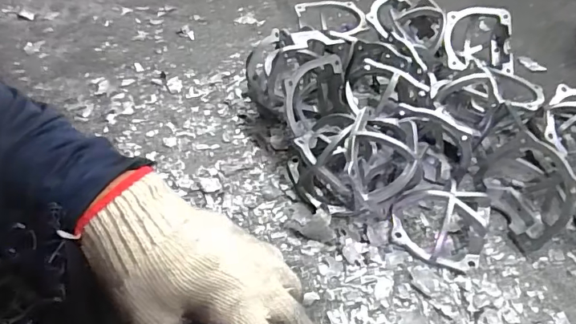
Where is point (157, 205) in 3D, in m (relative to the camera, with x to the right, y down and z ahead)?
(-0.089, 0.030, 0.311)

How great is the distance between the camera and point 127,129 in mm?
484

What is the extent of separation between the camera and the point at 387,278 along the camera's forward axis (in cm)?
37.7

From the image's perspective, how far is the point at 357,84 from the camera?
553 millimetres

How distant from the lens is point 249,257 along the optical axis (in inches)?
11.93

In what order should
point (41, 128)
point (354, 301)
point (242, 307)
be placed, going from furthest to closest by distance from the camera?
1. point (354, 301)
2. point (41, 128)
3. point (242, 307)

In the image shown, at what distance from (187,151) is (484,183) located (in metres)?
0.293

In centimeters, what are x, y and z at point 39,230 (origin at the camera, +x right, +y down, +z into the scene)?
(-55.1, 15.2, 101.2)

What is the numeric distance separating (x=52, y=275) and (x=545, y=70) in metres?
0.982

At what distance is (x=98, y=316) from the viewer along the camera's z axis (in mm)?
937

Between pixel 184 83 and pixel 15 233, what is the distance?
71.6cm

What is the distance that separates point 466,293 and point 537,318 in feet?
0.181

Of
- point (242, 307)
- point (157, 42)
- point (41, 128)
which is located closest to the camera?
point (242, 307)

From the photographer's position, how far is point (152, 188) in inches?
12.52

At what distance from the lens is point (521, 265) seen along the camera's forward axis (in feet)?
1.278

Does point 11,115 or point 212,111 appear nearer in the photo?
point 11,115

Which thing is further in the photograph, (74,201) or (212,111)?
(212,111)

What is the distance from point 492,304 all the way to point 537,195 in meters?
0.128

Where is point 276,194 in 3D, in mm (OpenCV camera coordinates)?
(-11, 31, 431)

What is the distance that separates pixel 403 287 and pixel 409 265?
0.021 metres

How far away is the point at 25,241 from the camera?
3.358 ft

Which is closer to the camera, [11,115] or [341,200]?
[11,115]

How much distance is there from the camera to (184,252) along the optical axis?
289 millimetres
